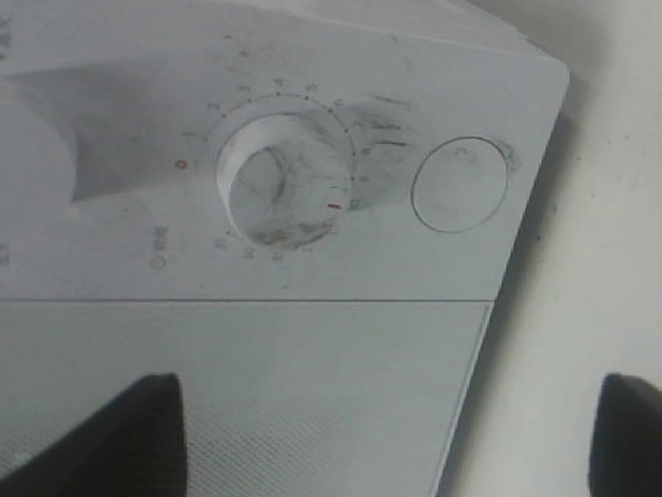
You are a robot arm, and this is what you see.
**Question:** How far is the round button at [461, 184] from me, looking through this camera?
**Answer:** Approximately 24 cm.

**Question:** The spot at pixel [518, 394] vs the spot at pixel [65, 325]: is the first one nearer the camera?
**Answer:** no

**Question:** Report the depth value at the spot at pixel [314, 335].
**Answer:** The camera is 26 cm from the spot at pixel [314, 335].

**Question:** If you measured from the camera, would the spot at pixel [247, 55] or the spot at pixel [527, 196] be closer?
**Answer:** Going with the spot at pixel [247, 55].

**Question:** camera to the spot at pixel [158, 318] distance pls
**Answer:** The depth is 24 cm.

